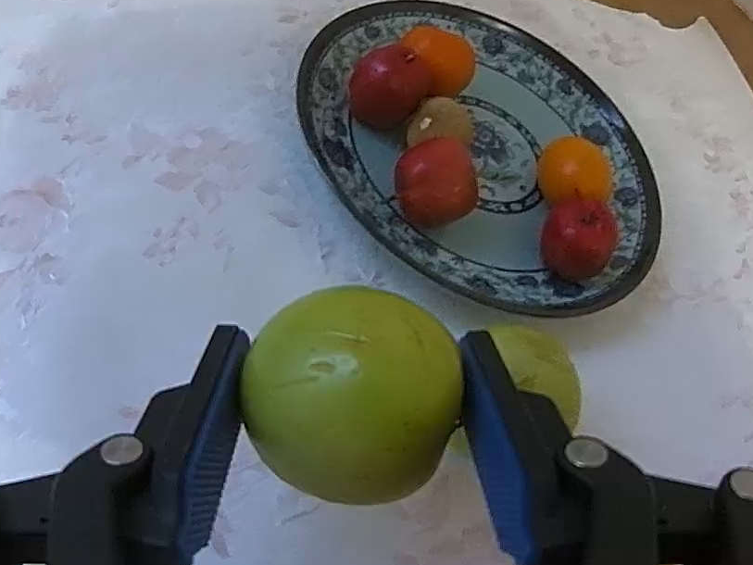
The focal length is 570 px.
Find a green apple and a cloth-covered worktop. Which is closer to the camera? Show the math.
Green apple: at (351, 394), depth: about 9.3 cm
Cloth-covered worktop: at (2, 167), depth: about 18.2 cm
Depths: 9.3 < 18.2
Closer: green apple
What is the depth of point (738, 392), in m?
0.216
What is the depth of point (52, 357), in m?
0.152
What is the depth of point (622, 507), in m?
0.063
